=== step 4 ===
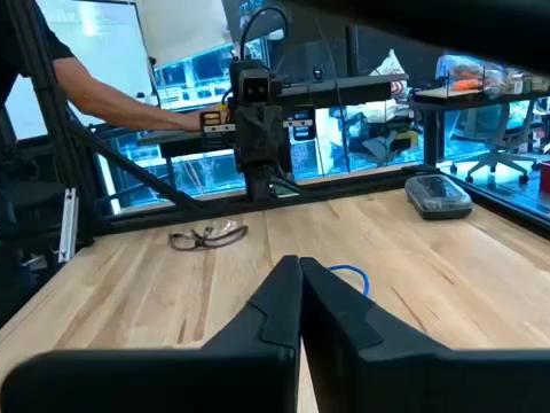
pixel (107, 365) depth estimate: 33 mm.
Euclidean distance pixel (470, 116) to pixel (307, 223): 3131 mm.
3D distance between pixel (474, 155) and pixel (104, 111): 3578 mm.
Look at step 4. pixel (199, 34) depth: 3300 mm.
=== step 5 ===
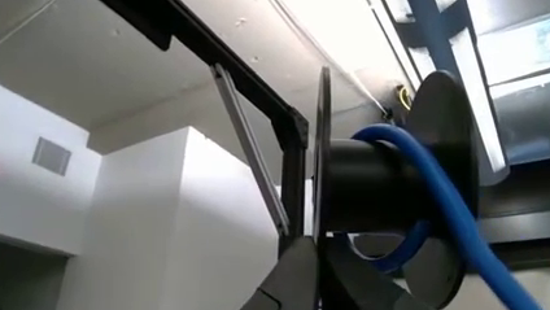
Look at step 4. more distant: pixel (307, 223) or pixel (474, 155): Pixel (474, 155).
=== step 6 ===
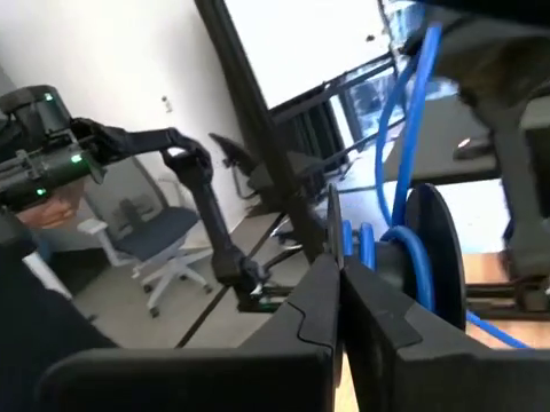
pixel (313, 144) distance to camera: 3086 mm.
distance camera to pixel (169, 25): 2840 mm.
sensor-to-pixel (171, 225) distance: 2673 mm.
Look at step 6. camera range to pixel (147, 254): 2418 mm.
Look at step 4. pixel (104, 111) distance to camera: 725 mm.
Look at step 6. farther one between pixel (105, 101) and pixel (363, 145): Pixel (363, 145).
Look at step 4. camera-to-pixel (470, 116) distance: 3222 mm.
